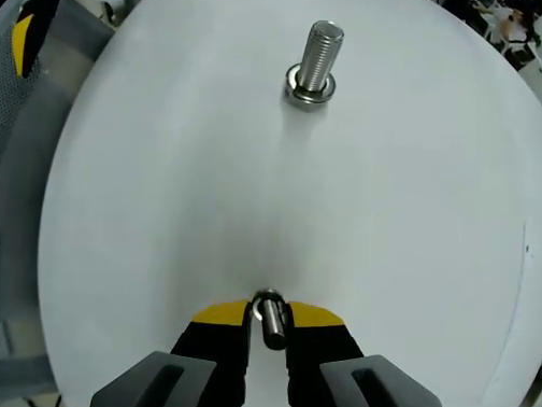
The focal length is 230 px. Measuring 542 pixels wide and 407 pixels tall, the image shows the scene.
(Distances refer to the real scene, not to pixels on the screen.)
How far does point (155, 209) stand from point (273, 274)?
8.8 centimetres

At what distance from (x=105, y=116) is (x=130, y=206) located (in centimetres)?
8.8

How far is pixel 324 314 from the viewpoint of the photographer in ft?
0.293

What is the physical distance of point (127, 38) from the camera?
0.537 feet

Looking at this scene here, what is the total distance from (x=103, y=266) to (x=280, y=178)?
14.2cm

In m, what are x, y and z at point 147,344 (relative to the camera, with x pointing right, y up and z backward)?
(-0.086, -0.100, -0.123)

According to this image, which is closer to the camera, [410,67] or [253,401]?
[253,401]

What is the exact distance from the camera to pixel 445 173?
0.520 ft

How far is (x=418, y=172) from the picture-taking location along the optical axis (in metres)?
0.156

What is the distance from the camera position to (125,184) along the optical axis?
0.457 ft

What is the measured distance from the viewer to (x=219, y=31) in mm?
167

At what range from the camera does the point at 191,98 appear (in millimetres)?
153

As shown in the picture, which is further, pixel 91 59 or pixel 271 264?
pixel 91 59

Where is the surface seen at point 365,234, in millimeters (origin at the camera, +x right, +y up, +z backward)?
(64, -21, -145)

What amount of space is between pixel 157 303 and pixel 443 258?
0.221 meters

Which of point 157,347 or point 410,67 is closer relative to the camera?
point 157,347

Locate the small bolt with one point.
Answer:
[272,319]

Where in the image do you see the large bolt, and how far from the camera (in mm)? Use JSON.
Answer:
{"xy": [317, 56], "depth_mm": 109}

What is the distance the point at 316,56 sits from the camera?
10.9cm
